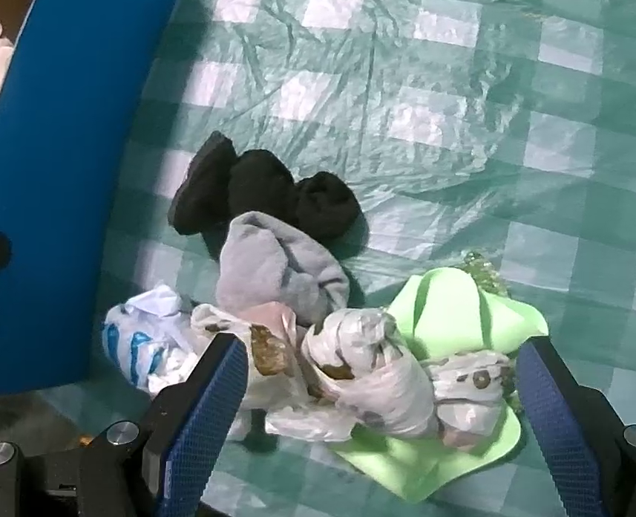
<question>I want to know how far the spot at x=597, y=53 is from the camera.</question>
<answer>Roughly 19.3 cm.</answer>
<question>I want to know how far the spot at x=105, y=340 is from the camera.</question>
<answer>Roughly 22.6 cm.</answer>
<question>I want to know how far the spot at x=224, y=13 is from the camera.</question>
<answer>Roughly 27.2 cm.</answer>
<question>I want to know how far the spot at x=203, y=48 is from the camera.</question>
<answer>Roughly 27.5 cm.</answer>
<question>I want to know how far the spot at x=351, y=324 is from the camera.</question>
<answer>Roughly 16.7 cm.</answer>
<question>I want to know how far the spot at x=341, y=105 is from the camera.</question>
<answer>Roughly 24.0 cm.</answer>
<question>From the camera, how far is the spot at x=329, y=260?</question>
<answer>The spot at x=329, y=260 sits about 21.8 cm away.</answer>
